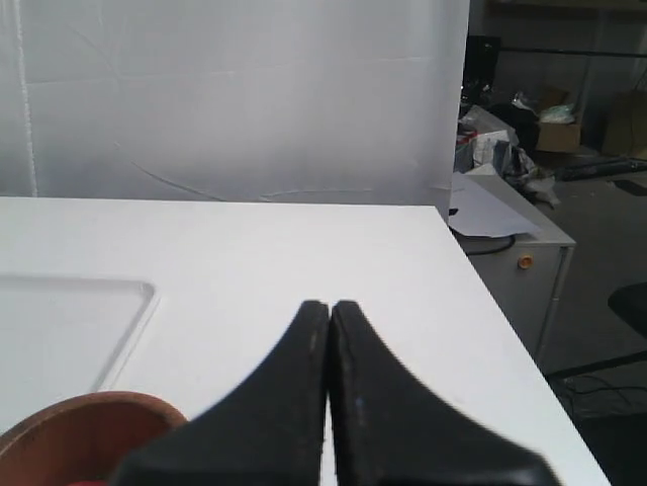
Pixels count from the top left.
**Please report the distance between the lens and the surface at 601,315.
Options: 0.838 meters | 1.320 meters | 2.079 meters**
2.079 meters

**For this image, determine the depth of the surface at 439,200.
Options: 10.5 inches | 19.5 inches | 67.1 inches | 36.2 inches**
36.2 inches

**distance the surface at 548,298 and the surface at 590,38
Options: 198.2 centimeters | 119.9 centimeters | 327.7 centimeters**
327.7 centimeters

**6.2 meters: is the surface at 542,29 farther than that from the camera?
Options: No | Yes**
No

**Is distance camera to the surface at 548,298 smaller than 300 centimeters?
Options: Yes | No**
Yes

